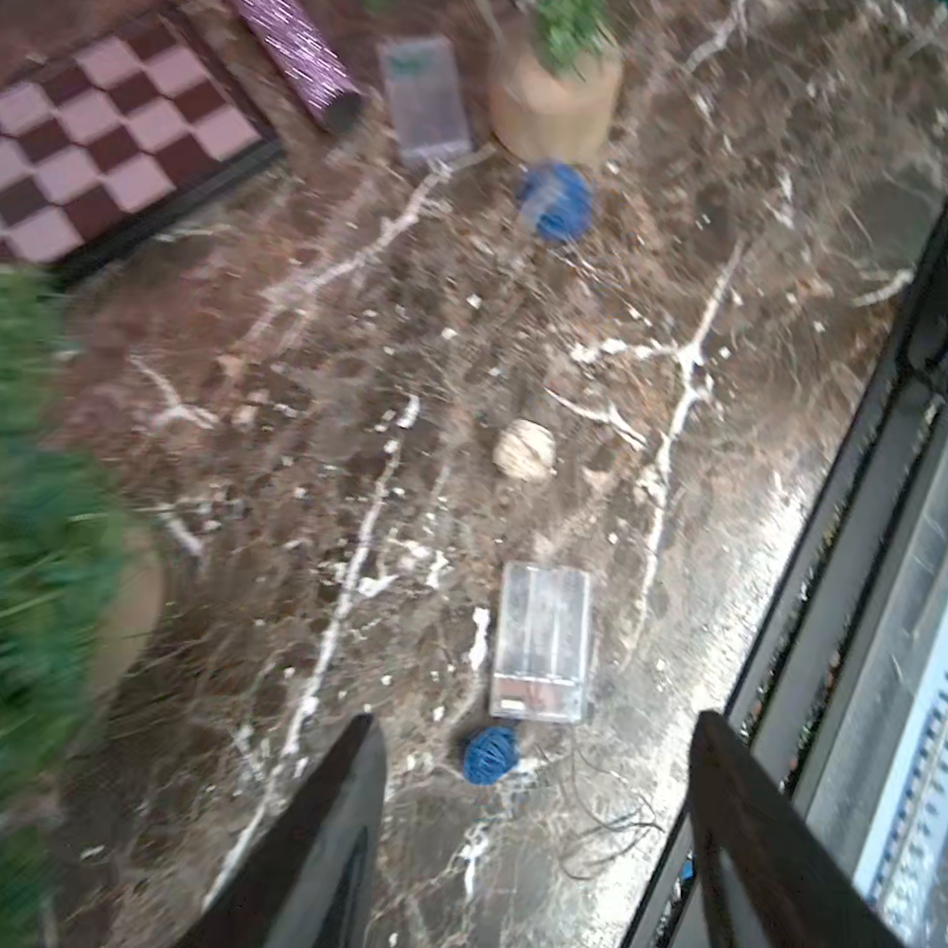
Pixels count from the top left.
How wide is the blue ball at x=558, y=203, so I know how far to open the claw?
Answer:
2.5 in
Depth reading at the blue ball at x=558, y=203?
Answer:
17.3 in
